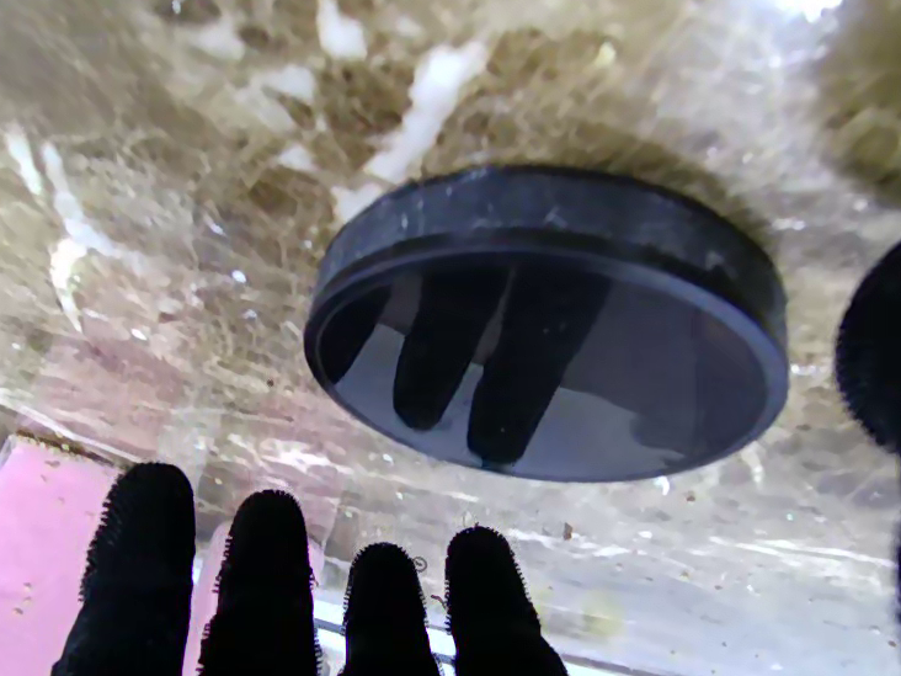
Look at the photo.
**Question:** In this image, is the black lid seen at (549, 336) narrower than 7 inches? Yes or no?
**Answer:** yes

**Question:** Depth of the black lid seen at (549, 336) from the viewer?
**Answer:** 4.2 inches.

